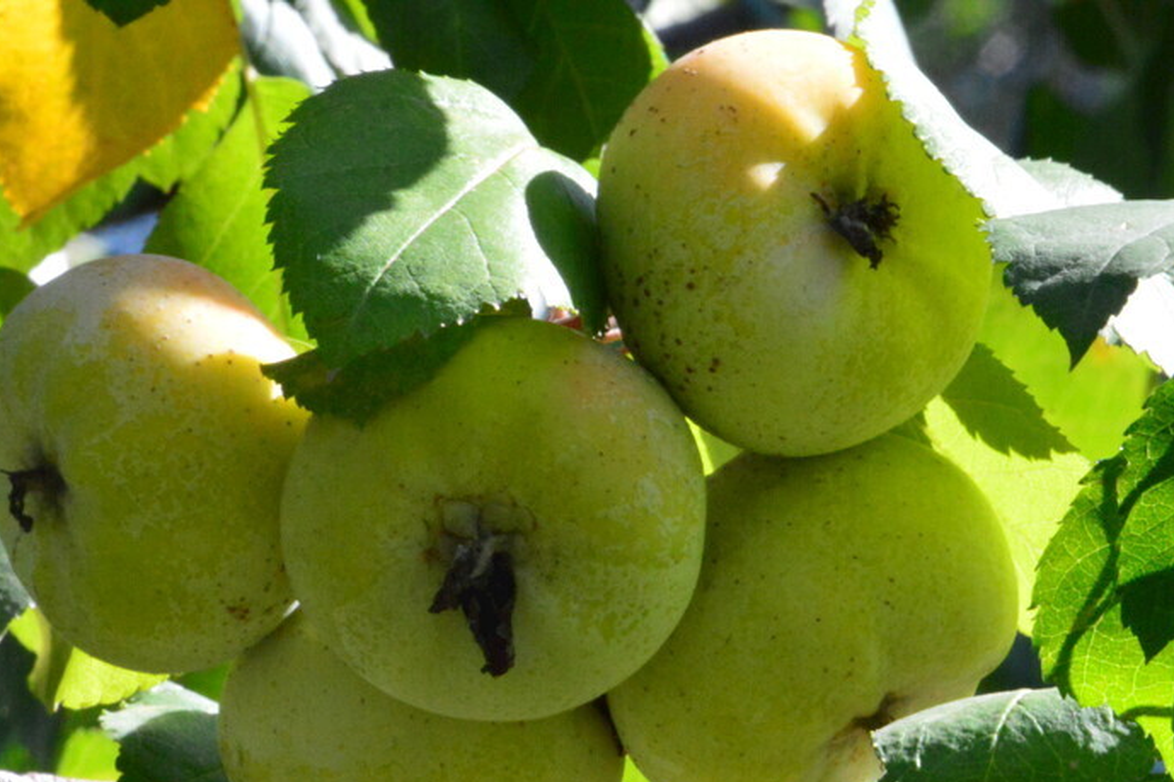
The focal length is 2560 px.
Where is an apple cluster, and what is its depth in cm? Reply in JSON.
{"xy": [547, 500], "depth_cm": 35.3}
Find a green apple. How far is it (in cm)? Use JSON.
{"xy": [788, 246], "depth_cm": 36.5}
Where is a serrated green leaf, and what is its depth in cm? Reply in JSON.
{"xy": [1162, 242], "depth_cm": 33.6}
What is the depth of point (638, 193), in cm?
37.3
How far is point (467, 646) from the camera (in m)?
0.359
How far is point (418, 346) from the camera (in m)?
0.349
